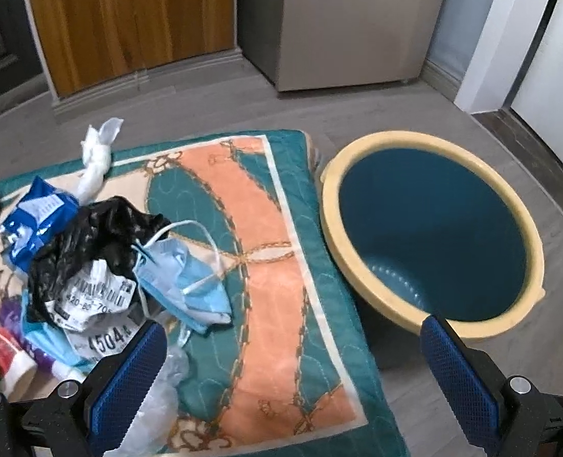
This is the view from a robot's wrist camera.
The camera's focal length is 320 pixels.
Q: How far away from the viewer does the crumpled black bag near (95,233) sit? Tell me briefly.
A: Somewhere near 19.3 cm.
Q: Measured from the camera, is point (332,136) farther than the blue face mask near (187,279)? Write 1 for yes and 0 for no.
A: 1
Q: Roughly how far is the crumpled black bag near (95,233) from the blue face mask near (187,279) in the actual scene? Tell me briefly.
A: About 7.4 cm.
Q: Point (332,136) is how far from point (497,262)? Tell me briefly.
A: Estimated: 54.3 cm.
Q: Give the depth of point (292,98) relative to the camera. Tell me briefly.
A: It's 86.7 cm away.
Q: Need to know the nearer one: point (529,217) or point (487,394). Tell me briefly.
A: It looks like point (487,394) is nearer.
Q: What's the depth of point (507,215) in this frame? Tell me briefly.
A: Around 31.4 cm.
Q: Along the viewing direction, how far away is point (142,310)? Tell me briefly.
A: 21.3 cm from the camera.
